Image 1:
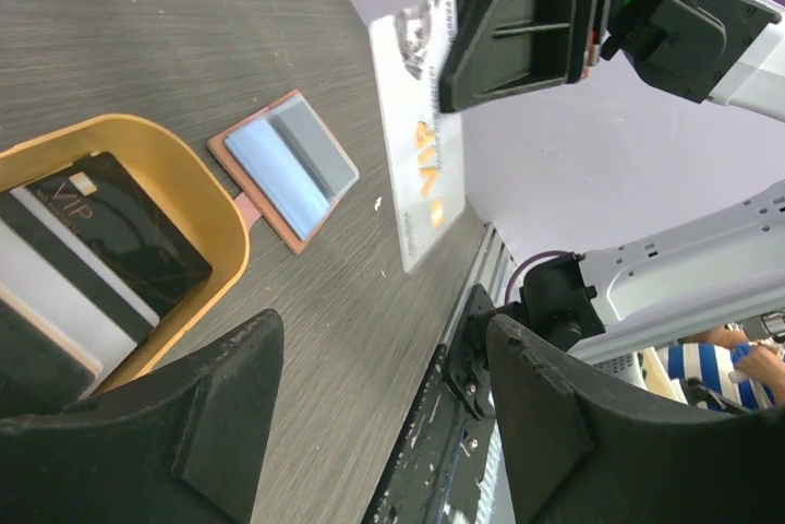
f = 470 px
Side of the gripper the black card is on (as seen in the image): left
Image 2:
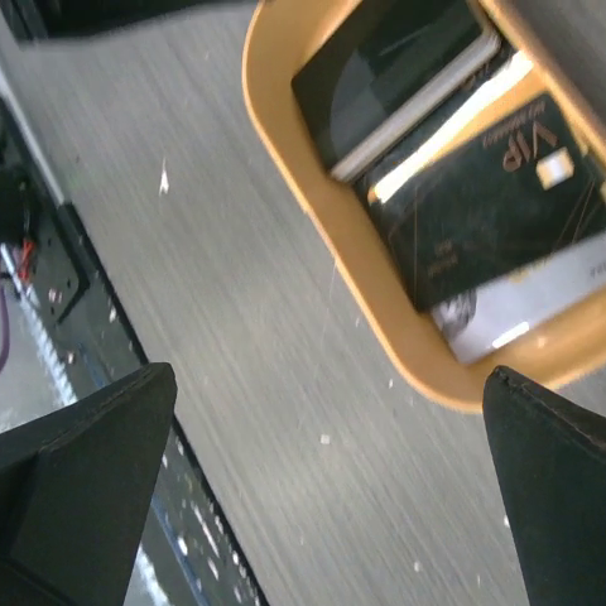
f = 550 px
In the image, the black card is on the right.
